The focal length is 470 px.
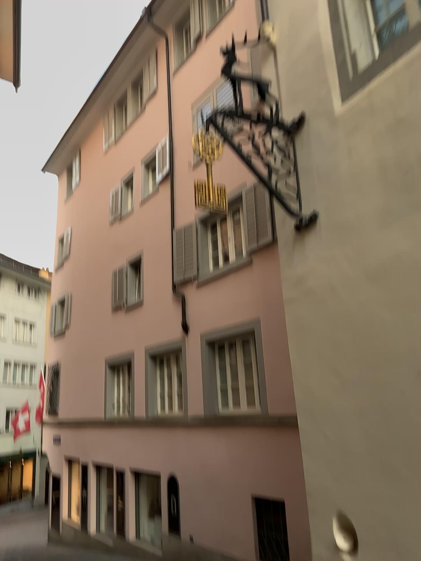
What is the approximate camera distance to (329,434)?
3.44 m

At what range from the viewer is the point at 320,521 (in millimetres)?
3457

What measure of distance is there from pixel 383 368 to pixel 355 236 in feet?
3.04

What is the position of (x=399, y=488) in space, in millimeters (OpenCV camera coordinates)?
(1138, 1273, 2844)

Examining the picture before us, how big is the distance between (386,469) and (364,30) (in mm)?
3191

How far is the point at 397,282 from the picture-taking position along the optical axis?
297 centimetres

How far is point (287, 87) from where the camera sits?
4137 millimetres

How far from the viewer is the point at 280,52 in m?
4.27

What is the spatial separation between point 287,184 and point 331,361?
157 centimetres

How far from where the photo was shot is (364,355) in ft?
10.4

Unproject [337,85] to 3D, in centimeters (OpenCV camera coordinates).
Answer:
(96, -148, 358)

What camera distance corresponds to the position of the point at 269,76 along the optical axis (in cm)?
427

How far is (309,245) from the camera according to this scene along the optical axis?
149 inches

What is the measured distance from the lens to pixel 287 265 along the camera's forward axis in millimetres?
4027

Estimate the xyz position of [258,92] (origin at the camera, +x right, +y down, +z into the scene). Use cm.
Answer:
(40, -157, 394)

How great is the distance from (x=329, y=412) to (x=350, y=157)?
73.3 inches
